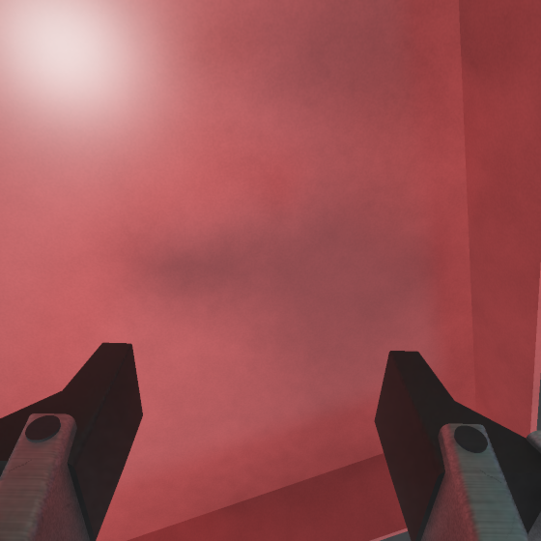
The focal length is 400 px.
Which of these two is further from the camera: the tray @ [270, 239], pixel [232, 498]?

pixel [232, 498]

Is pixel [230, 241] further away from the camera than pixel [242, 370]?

no

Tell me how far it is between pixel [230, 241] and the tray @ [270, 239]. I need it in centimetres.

1.4 cm

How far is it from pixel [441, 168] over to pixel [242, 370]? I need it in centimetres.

11.1 cm

